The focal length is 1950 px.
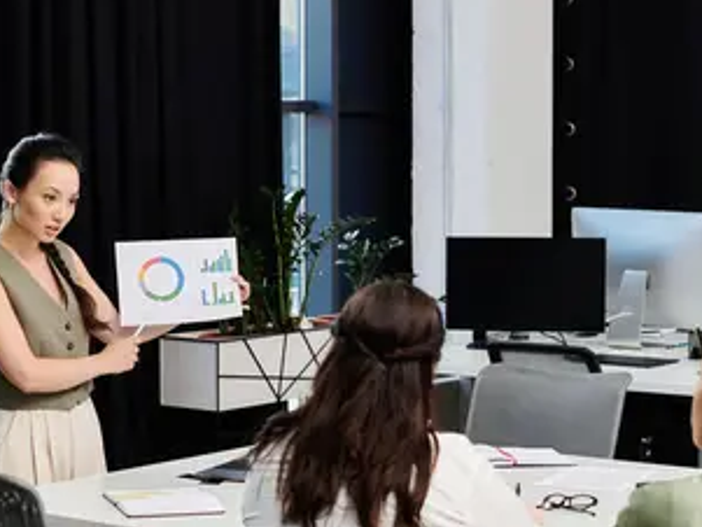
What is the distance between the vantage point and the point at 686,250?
643cm

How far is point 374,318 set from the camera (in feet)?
9.90

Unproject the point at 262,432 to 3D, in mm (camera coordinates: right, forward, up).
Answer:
(-141, 3096, -269)

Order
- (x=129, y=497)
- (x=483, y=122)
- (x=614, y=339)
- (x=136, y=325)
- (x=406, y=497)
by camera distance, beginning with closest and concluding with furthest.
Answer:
(x=406, y=497), (x=129, y=497), (x=136, y=325), (x=614, y=339), (x=483, y=122)

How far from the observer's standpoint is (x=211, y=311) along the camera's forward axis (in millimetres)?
5225

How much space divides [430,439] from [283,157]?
4.99m

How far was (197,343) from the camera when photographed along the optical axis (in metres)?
6.70

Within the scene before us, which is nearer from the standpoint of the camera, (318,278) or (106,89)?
(106,89)

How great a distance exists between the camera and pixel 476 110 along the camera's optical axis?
8.07m

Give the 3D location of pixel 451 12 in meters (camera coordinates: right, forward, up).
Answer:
(0.42, 8.12, 1.04)

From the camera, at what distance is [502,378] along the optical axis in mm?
5065

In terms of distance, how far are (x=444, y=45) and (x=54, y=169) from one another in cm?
380

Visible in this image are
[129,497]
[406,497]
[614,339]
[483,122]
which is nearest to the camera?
[406,497]

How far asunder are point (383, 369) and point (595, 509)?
109 cm

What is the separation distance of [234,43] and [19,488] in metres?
4.33

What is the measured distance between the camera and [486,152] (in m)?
8.06

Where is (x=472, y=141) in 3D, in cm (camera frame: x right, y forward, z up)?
(50, 808, 51)

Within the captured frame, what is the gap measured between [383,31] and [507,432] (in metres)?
3.58

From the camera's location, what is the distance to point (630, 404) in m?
6.26

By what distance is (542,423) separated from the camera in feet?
16.3

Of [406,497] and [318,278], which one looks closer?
[406,497]

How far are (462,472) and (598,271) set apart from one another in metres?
3.48
